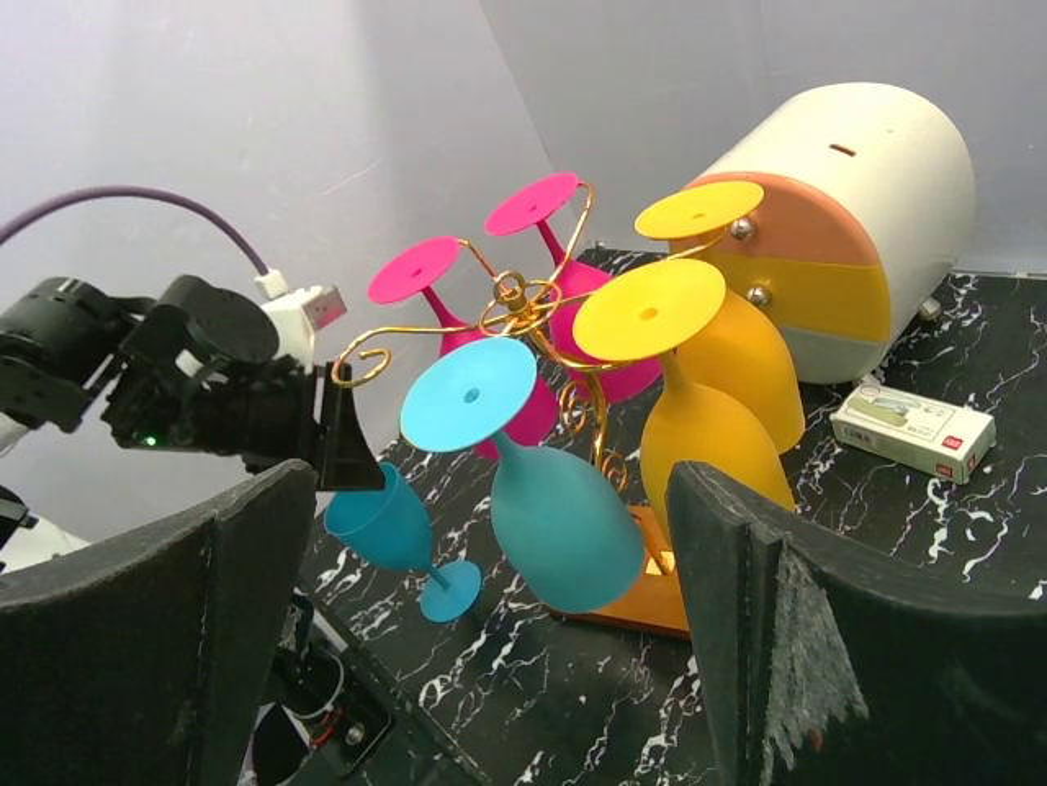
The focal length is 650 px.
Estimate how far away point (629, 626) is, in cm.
56.1
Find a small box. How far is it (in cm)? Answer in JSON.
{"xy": [936, 438], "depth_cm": 53.1}
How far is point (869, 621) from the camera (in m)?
0.068
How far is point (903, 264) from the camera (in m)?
0.528
